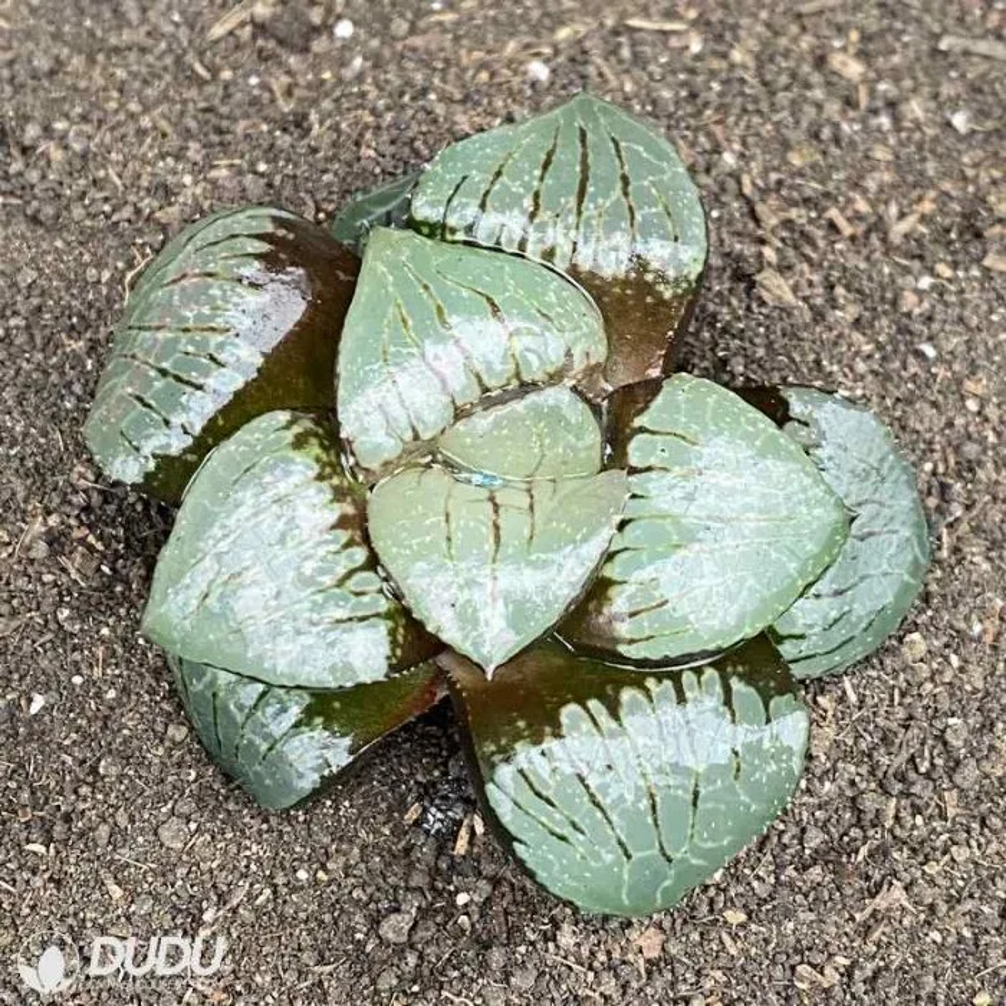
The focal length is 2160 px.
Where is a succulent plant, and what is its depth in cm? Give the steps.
Position in the image: (505, 503)
Endpoints: (154, 262), (804, 716)
Size in pixels = √((804 − 154)² + (716 − 262)²) = 793 px
Actual size ≈ 6.1 cm
Depth = focal length × actual size ÷ size in pixels = 2160 × 6.1 ÷ 793 = 16.6 cm
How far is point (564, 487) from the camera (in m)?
0.164
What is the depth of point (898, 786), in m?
0.191
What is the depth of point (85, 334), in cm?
20.0
